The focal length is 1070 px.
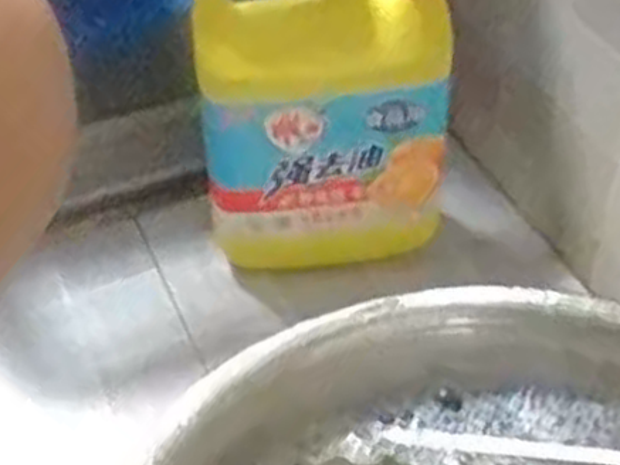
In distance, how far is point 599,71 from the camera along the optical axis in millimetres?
762

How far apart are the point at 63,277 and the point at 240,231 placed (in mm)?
150

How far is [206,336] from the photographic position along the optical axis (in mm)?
831

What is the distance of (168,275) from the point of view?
0.872 m

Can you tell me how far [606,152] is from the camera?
77.9 centimetres

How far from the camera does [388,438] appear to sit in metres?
0.635

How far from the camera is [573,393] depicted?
25.59 inches

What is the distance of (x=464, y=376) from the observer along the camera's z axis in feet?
2.169

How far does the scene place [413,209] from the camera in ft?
2.624

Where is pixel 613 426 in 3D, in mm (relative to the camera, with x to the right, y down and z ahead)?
(179, 114, 640)

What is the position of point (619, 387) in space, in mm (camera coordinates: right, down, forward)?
(183, 92, 644)

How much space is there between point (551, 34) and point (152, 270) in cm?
36.3

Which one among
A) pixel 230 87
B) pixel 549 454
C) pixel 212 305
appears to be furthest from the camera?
pixel 212 305

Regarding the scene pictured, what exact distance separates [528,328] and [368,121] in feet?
0.687

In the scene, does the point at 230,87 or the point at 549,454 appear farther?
the point at 230,87

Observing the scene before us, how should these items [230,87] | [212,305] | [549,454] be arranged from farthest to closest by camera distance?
[212,305]
[230,87]
[549,454]

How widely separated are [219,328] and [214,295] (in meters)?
0.031

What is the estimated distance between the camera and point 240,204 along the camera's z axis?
0.820 m

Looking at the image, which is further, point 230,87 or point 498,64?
point 498,64

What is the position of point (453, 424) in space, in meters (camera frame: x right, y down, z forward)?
(0.085, 0.114, 0.644)

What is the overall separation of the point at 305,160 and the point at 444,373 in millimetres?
203

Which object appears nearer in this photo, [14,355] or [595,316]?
[595,316]

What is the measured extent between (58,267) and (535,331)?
41.3cm
